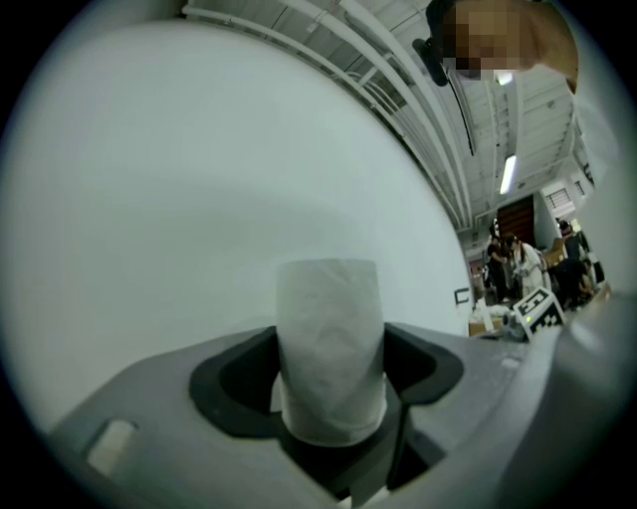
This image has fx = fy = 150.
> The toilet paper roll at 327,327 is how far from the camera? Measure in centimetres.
Its depth is about 8.4 centimetres.
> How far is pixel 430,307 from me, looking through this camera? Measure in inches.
That's 19.0 inches.
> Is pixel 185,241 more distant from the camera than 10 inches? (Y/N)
N
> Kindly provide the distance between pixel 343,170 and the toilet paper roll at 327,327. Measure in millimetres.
Around 337 millimetres.
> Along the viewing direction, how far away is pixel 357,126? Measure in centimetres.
Pixel 357,126 sits about 53.1 centimetres away.
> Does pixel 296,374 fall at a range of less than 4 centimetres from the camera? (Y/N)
N
